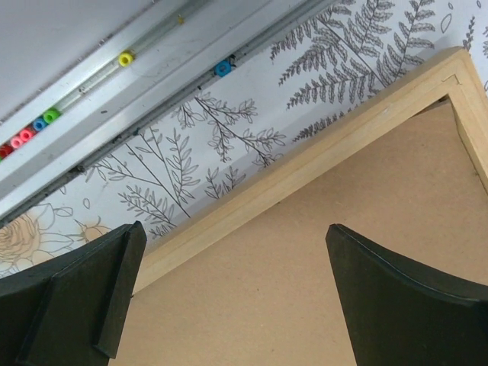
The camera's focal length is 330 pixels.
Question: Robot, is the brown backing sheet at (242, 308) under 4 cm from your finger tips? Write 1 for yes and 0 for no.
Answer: 0

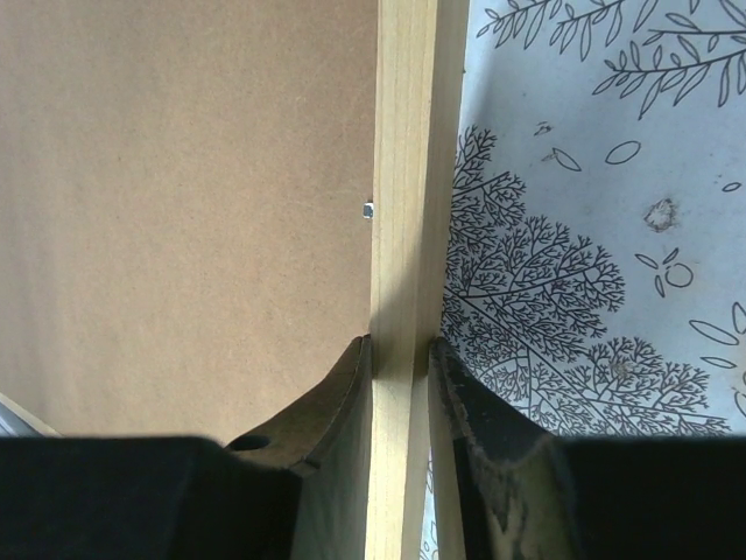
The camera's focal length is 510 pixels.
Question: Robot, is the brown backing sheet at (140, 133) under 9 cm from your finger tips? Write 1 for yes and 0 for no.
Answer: 0

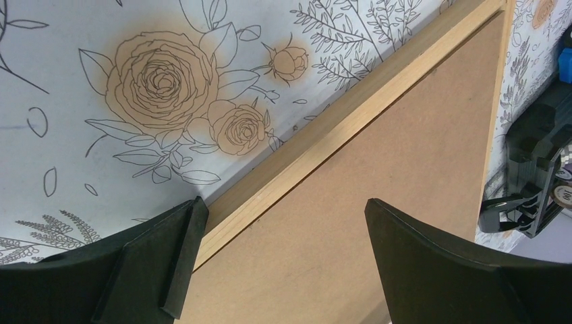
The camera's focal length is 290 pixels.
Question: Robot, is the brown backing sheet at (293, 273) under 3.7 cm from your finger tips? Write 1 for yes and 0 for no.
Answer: 0

